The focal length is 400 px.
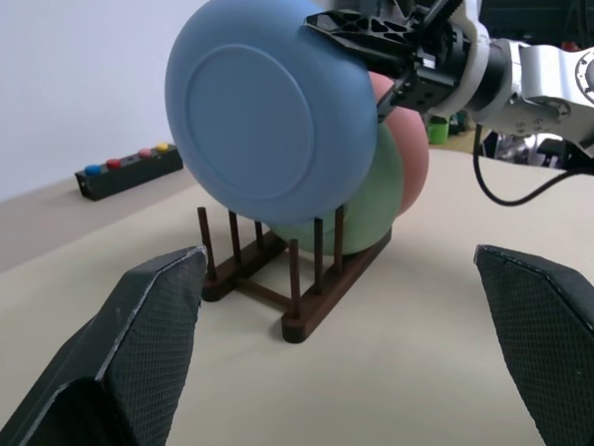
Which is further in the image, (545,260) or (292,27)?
(292,27)

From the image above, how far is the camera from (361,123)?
0.844 ft

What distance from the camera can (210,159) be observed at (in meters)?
0.305

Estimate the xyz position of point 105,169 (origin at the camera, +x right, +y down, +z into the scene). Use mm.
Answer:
(-301, -85, 619)

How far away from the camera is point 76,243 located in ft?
1.580

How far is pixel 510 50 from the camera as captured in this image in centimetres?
26.4

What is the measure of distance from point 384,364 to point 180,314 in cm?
25.1

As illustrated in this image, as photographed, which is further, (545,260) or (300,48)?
(300,48)

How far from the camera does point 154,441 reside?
0.227ft

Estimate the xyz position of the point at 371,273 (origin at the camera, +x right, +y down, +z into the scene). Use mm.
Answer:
(77, 53, 407)

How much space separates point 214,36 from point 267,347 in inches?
9.26

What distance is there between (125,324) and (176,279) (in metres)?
0.021

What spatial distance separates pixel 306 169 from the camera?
0.269m

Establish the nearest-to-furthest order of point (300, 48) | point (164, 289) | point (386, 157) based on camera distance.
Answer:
point (164, 289)
point (300, 48)
point (386, 157)

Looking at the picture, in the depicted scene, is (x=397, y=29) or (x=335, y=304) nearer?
(x=397, y=29)

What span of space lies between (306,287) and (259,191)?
11.9cm

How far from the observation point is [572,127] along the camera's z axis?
0.897 ft

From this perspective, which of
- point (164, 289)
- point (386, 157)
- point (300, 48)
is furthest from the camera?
point (386, 157)

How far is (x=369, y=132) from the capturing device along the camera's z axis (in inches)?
10.42

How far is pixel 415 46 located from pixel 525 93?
0.083 m

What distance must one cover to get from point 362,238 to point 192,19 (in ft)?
0.747

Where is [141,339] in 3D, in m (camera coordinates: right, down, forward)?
(-0.026, 0.020, 0.066)

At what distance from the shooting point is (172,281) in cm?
8.2
